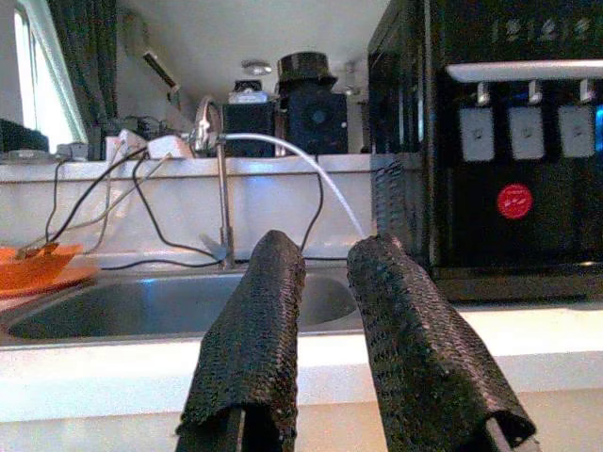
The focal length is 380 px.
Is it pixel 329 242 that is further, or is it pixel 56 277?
pixel 329 242

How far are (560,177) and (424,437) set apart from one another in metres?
0.54

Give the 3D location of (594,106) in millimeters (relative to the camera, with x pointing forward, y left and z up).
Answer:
(479, -377, 150)

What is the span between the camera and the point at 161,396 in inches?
12.06

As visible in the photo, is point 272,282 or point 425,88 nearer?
point 272,282

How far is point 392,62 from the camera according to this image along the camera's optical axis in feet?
1.85

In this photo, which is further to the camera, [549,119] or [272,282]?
[549,119]

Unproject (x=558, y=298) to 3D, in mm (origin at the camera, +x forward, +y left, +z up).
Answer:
(452, -312, -92)

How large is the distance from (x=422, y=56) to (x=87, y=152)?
0.79 meters

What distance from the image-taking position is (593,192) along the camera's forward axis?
48.7 cm

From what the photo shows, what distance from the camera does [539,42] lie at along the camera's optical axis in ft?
1.44

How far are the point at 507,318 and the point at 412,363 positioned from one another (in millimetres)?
411

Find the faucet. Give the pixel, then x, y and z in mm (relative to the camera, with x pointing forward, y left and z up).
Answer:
(222, 189), at (778, 163, 69)

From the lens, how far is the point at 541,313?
41.9cm

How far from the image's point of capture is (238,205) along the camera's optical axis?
0.85 m

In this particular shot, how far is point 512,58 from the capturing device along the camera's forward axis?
0.44 m

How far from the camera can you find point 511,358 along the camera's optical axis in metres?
0.32

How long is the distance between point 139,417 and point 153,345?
0.241ft
